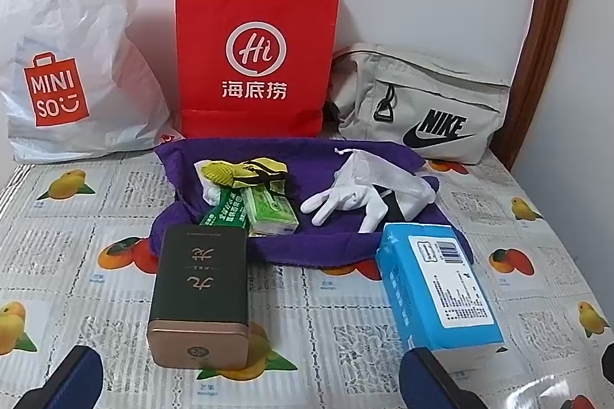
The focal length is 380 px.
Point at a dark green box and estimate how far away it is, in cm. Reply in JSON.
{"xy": [199, 295], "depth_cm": 30.2}
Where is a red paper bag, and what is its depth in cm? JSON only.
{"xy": [254, 52], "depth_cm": 49.1}
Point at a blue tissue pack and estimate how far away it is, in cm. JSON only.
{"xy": [438, 292], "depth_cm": 32.2}
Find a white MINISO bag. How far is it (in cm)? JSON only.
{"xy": [66, 64], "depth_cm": 39.6}
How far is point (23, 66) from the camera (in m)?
0.397
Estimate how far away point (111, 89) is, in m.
0.437
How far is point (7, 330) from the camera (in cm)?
32.2
